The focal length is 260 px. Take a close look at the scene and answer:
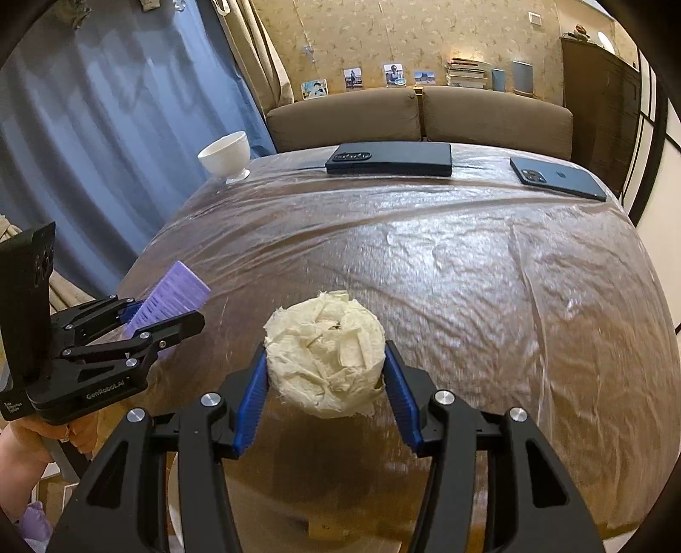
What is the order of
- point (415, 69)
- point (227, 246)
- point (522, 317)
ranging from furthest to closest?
point (415, 69) → point (227, 246) → point (522, 317)

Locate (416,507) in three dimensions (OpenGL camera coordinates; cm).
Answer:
(4.6, -11.4, -9.7)

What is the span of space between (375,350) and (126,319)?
191 millimetres

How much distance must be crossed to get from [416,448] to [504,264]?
6.69 inches

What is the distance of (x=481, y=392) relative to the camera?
12.5cm

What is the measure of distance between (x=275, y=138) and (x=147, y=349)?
5.660ft

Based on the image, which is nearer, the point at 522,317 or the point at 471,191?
the point at 522,317

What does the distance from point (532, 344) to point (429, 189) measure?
18.5 centimetres

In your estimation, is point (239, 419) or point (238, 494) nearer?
point (239, 419)

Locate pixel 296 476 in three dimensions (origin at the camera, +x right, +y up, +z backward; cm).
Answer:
(-1.9, -10.8, -12.3)

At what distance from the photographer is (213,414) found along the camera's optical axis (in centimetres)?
6.7

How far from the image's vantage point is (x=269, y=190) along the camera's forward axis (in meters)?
0.331

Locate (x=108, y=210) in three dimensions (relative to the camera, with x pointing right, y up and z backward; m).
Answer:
(-0.767, 0.272, -0.648)

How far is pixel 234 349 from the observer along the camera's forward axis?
0.189 metres

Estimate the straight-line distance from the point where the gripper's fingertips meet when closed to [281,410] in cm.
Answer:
5.5

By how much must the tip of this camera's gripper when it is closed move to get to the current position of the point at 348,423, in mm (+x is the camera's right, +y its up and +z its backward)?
(10, -41, -8)

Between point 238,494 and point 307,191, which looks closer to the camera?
point 238,494

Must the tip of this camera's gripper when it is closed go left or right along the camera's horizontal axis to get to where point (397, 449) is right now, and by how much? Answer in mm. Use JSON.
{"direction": "right", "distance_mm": 36}

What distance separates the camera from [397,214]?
0.774 ft

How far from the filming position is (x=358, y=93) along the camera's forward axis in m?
1.184

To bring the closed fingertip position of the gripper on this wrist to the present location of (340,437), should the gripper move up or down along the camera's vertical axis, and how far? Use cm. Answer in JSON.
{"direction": "down", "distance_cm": 4.8}

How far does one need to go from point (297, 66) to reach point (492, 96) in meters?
1.217

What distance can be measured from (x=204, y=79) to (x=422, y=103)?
116.3 centimetres

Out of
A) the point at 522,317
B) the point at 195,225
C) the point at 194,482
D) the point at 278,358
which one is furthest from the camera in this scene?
the point at 195,225

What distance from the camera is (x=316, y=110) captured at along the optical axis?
4.248ft

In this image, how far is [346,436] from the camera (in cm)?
13.2

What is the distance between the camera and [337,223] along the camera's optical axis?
0.249 m
